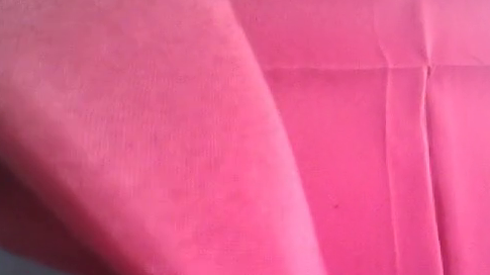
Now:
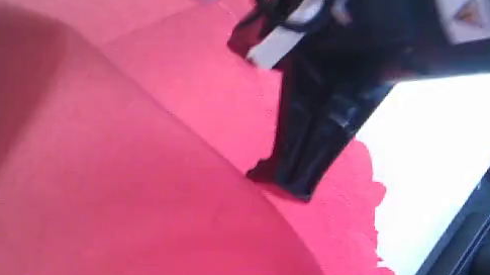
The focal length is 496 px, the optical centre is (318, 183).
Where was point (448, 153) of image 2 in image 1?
out of view
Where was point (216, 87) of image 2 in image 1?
out of view
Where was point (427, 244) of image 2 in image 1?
out of view
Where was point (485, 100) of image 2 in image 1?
out of view
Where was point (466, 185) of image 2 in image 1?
out of view
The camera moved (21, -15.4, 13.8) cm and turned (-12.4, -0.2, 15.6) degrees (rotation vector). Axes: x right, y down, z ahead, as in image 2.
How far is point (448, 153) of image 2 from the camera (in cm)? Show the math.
Match in image 1: out of view, so can't triangulate
Depth by eye ≈ 47.2 cm
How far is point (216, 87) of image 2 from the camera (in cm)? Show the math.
Match in image 1: out of view, so can't triangulate
Depth by eye ≈ 31.1 cm
